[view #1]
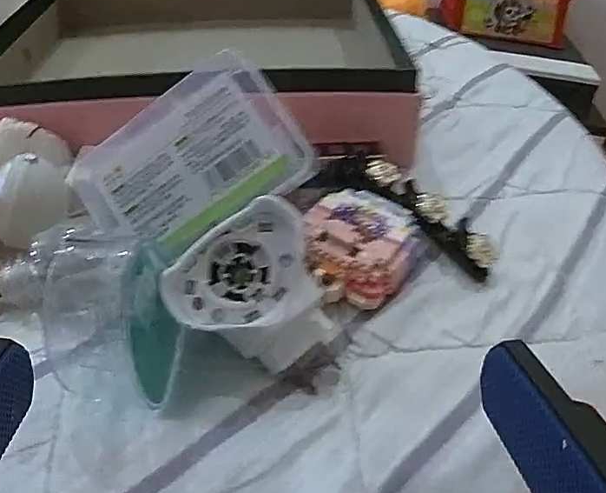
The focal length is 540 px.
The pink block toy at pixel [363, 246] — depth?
0.226 metres
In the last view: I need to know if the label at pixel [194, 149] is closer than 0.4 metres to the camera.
Yes
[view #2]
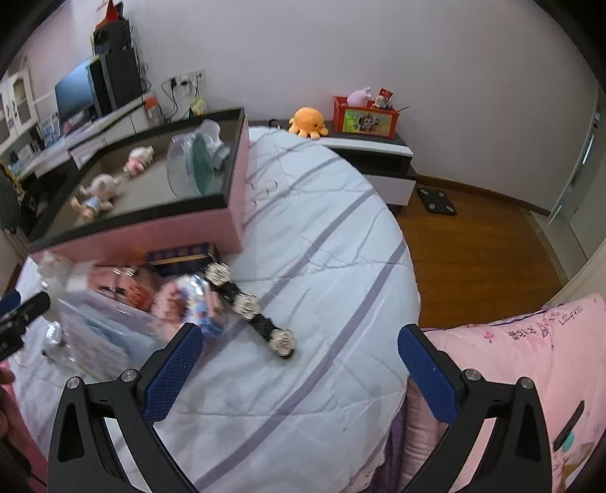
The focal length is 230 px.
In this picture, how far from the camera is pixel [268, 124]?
1.102 metres
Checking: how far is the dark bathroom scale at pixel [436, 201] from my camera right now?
1.358 metres
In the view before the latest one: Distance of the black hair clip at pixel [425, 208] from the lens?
0.242 metres
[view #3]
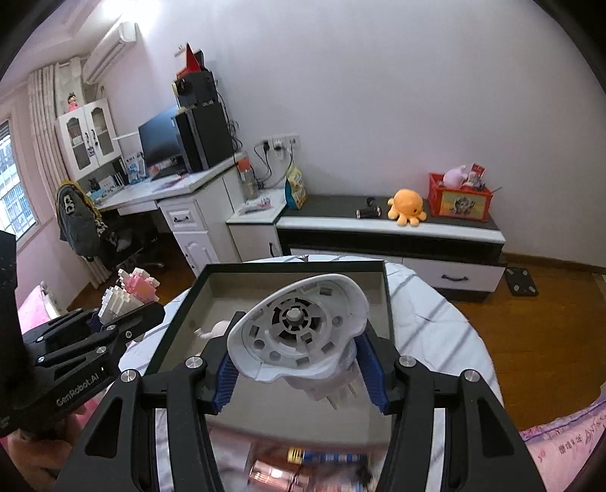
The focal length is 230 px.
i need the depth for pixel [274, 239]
1.234 metres
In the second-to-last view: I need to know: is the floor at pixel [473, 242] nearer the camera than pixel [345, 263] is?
No
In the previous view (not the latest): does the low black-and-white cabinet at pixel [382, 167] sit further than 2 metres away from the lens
No
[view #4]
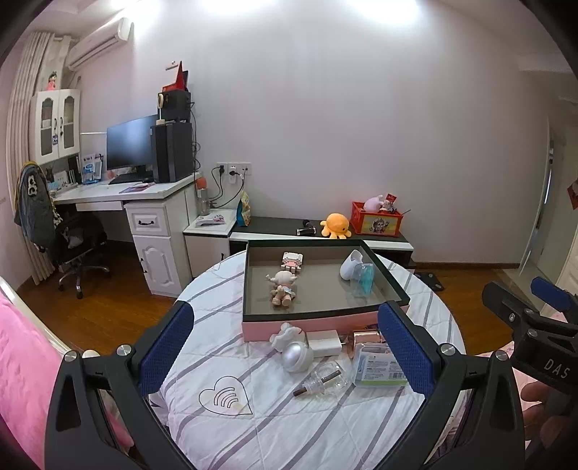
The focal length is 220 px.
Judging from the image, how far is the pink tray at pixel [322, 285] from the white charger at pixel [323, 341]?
0.158 metres
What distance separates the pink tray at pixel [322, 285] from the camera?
0.450 metres
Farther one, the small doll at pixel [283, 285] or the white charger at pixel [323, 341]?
The small doll
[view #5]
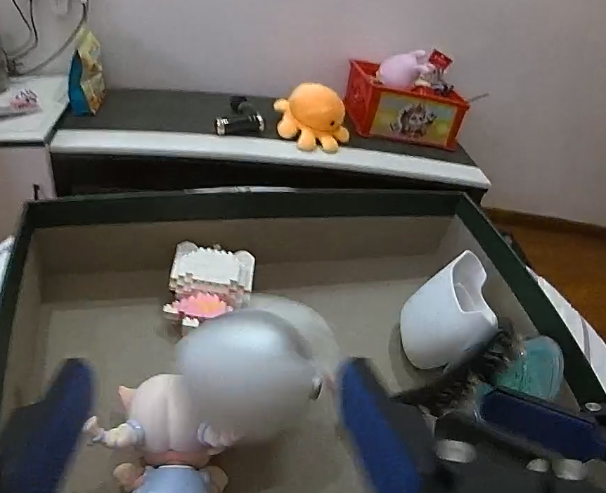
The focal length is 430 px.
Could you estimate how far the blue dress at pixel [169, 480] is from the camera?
0.136 metres
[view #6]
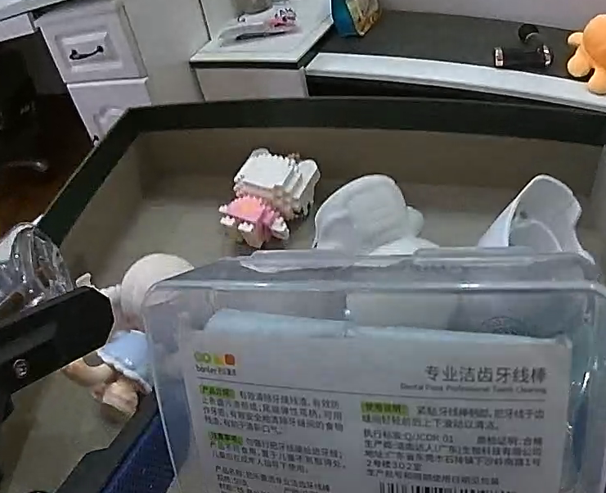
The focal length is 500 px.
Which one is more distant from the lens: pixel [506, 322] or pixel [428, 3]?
Pixel [428, 3]
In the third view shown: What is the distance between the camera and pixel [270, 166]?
1.362 metres
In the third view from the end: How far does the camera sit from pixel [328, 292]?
0.431 metres
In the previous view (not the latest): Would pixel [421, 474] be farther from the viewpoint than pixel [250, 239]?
No
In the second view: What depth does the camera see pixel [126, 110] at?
0.785 metres
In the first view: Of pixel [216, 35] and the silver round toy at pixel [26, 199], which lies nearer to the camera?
The silver round toy at pixel [26, 199]
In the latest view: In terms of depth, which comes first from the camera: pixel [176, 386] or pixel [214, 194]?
Pixel [176, 386]
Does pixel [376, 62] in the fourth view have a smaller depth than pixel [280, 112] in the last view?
No
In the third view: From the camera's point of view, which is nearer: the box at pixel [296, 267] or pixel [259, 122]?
The box at pixel [296, 267]
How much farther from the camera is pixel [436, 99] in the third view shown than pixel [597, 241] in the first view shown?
0.566 metres
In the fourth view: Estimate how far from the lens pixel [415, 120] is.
1.256 metres
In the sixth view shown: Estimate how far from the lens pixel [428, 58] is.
1.010 metres
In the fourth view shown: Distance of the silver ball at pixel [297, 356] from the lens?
0.260 metres
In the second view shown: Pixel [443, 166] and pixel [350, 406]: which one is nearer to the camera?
Pixel [350, 406]
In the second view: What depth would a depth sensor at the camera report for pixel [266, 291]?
0.167 metres
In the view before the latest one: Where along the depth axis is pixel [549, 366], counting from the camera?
0.180 metres
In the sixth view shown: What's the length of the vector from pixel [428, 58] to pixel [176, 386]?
1.053 metres
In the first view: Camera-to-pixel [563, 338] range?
0.210 metres
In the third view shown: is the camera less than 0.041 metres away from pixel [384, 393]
No
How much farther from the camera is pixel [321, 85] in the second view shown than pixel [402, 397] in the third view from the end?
0.814 metres
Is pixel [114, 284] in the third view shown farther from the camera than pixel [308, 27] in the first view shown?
Yes
